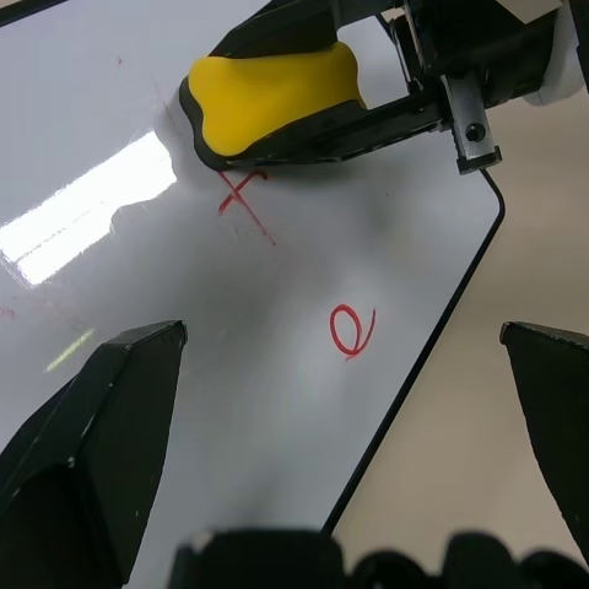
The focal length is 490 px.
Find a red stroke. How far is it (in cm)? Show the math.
Pixel: (351, 352)
Endpoints: (347, 359), (354, 310)
Size in the image = √((354 - 347)² + (359 - 310)²) = 49 px
Physical size ≈ 2.3 cm
Distance = focal length · physical size / size in the image = 490 · 2.3 / 49 = 23.0 cm
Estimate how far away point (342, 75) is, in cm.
18.0
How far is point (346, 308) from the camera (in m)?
0.226
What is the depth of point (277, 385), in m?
0.202
